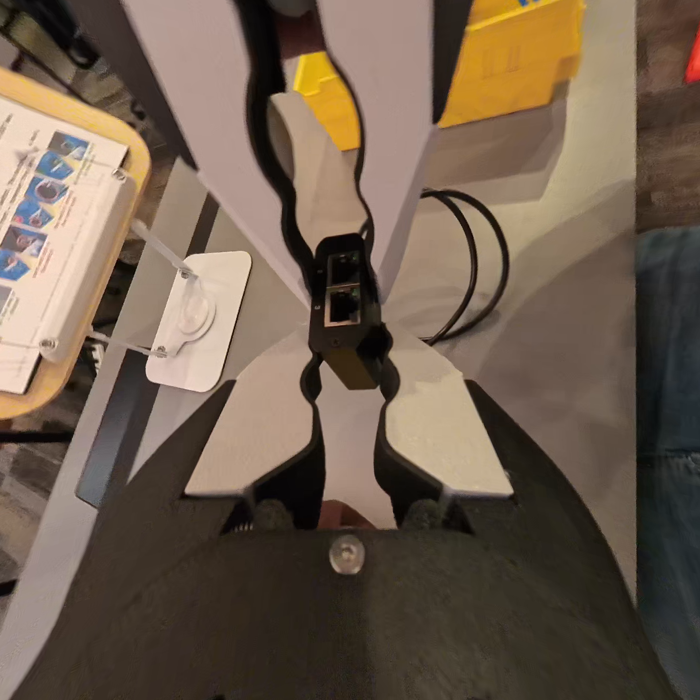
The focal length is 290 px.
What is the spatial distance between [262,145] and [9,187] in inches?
15.08

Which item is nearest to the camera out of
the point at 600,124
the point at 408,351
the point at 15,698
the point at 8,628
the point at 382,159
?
the point at 15,698

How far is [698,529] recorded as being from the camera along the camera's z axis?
213mm

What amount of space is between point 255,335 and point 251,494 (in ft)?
1.23

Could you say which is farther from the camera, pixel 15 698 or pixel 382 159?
pixel 382 159

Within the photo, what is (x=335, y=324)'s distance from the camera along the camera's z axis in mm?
106

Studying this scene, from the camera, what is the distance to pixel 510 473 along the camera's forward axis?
0.07m

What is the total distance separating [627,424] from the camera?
9.19 inches

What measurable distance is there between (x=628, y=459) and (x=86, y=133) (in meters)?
0.60

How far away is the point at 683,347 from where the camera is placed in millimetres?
245

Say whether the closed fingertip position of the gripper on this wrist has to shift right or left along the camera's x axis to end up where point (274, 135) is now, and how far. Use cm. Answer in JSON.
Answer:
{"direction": "left", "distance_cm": 2.8}

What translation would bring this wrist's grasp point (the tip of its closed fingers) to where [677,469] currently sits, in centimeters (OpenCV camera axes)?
(25.6, 10.4, 8.7)

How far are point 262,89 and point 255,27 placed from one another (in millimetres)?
12

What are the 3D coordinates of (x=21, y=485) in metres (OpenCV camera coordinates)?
(-1.931, 0.797, 1.728)

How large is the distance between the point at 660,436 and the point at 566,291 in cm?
14.1

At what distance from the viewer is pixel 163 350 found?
449 mm

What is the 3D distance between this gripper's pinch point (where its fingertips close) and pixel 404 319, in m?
0.20

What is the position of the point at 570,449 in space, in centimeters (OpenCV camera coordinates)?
(18.3, 8.3, 24.4)

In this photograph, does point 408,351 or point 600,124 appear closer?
point 408,351

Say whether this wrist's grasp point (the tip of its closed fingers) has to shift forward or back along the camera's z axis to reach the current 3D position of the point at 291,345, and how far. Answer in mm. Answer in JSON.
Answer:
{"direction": "back", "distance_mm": 33}

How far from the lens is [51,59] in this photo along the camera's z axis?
12.174ft

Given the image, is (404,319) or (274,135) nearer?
(274,135)

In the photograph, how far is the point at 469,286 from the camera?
0.31 metres

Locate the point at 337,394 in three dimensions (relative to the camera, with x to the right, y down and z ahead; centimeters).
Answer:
(-1.5, 5.2, 34.2)

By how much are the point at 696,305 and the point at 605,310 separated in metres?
0.07

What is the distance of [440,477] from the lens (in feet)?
0.21

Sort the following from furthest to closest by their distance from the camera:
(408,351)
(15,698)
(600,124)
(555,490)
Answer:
(600,124), (408,351), (555,490), (15,698)
